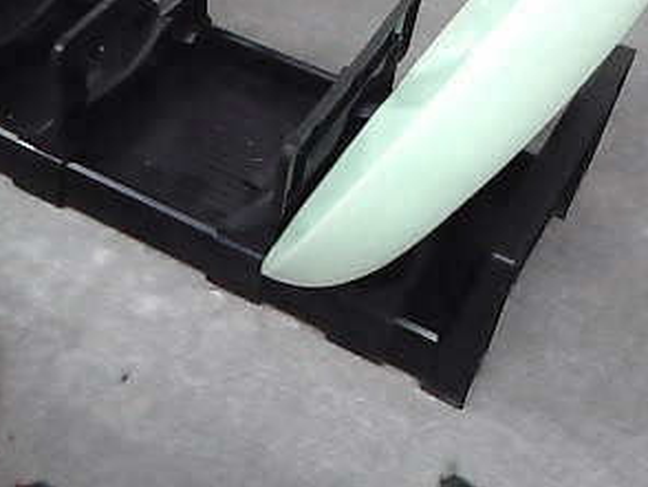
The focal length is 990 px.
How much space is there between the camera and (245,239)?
1.185ft

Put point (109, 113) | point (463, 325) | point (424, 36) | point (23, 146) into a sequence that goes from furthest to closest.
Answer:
point (424, 36), point (109, 113), point (23, 146), point (463, 325)

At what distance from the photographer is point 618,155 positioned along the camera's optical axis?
44.5 cm

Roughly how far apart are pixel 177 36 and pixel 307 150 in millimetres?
130

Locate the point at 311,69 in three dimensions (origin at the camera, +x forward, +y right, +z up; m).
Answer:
(0.436, -0.005, 0.076)

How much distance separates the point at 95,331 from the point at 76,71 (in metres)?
0.10

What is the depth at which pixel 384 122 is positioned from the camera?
371 mm

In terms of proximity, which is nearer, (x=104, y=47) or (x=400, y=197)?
(x=400, y=197)

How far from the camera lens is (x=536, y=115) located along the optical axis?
0.25 metres

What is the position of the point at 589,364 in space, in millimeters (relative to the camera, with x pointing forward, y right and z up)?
(371, 96, -44)

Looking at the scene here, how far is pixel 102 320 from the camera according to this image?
0.36 meters

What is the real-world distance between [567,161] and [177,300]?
0.15 m

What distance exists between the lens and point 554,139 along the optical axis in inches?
13.19

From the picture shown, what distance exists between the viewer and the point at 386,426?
0.34m

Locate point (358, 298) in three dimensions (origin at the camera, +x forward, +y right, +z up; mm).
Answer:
(348, 12, -19)

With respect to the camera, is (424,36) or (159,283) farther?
(424,36)

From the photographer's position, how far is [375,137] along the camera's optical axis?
36.2 centimetres

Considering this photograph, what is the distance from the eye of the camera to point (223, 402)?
1.127ft

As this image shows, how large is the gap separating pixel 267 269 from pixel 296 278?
0.049ft

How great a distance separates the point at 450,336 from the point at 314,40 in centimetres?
19.9

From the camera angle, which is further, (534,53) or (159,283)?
(159,283)

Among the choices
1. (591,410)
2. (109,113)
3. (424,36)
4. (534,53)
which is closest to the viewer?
(534,53)

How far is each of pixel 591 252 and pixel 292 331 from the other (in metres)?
0.13
